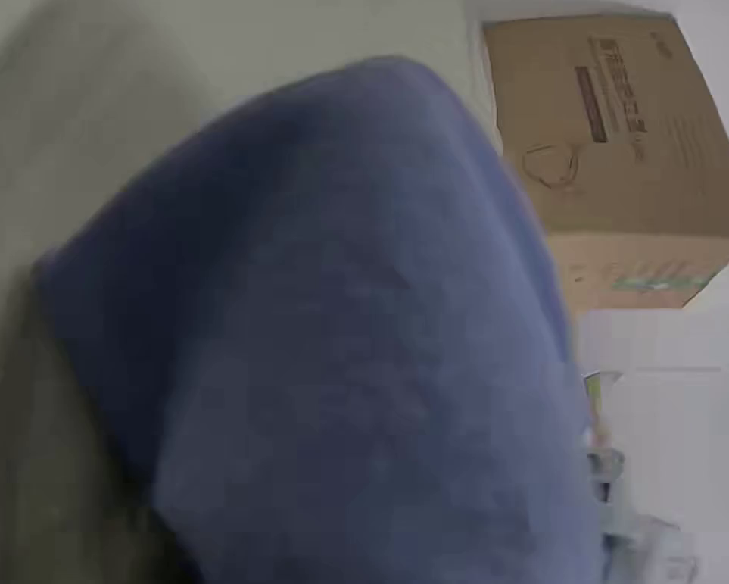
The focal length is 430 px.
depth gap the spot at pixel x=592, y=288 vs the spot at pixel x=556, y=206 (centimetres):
17
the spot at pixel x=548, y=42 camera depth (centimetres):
86
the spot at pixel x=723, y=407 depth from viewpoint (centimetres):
247
